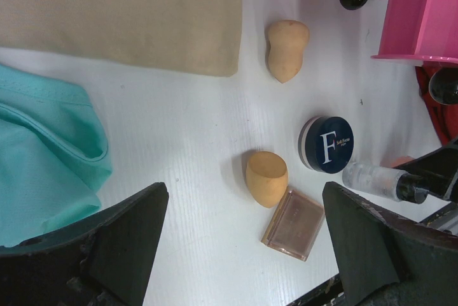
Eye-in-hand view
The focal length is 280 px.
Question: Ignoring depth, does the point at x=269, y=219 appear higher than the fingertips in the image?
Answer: No

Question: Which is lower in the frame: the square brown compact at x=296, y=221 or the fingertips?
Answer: The square brown compact at x=296, y=221

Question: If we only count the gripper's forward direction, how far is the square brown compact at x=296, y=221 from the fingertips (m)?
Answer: About 0.057 metres

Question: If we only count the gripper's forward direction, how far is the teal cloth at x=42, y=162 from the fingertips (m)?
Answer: About 0.022 metres

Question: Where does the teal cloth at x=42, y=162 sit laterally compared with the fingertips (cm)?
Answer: 12.3 centimetres left

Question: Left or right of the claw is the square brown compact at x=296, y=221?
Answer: Right

